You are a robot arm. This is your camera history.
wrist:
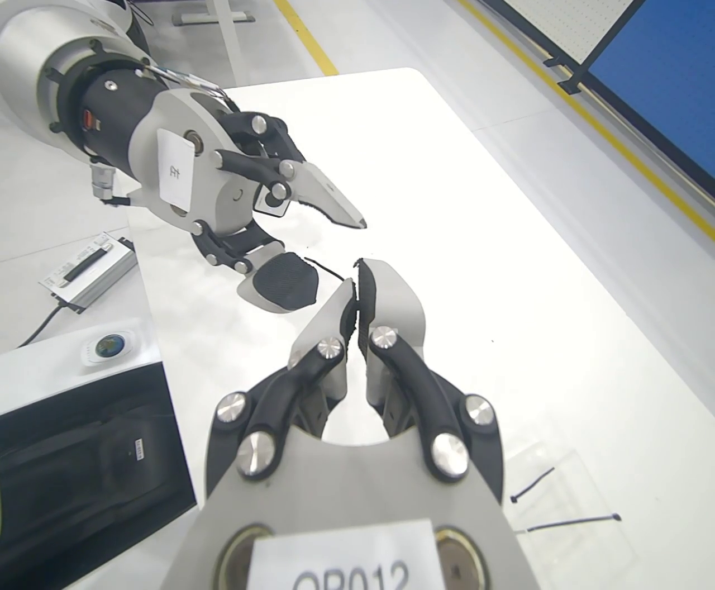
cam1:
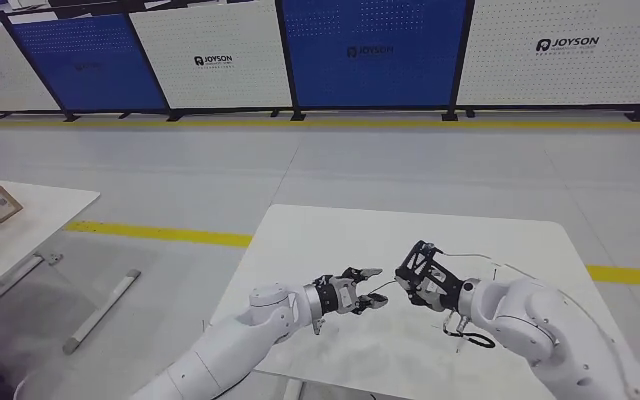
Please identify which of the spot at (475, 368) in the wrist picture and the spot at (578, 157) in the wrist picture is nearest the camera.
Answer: the spot at (475, 368) in the wrist picture
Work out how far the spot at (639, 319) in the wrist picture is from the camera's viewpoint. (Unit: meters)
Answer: 1.19 metres
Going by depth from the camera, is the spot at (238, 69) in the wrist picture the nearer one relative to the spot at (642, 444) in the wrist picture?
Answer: no
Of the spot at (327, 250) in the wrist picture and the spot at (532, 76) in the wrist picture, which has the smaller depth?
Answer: the spot at (327, 250) in the wrist picture
